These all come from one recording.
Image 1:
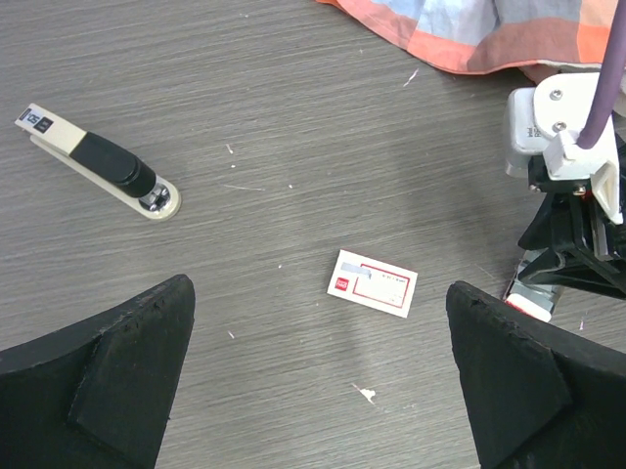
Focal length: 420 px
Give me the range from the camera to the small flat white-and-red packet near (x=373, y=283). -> 13.6 inches
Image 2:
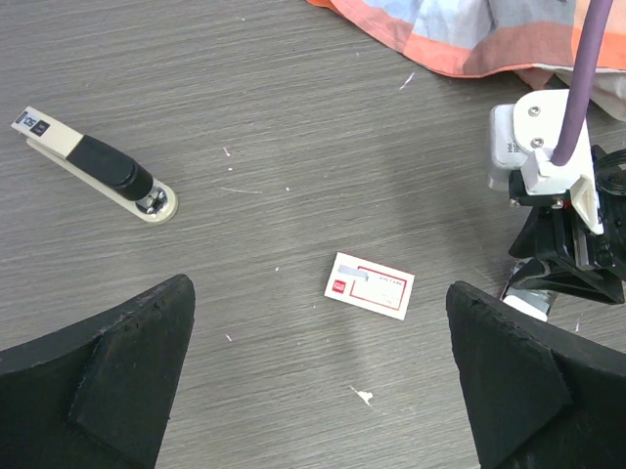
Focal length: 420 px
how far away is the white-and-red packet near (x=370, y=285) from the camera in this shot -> 13.7 inches
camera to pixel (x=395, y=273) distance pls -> 13.8 inches
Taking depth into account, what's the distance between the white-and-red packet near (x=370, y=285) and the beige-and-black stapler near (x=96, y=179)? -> 8.9 inches
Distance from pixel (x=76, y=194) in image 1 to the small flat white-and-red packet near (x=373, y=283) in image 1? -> 10.8 inches
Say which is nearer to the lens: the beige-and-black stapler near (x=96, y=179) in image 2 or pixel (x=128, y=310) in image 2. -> pixel (x=128, y=310) in image 2
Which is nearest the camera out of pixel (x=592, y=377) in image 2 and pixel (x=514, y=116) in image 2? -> pixel (x=592, y=377) in image 2
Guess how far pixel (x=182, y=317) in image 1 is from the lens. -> 5.4 inches
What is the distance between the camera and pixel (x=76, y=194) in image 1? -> 15.0 inches
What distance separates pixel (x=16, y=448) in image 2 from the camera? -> 2.6 inches
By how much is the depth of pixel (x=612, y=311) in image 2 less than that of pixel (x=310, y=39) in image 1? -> 2.4 inches
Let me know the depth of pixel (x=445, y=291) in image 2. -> 14.1 inches
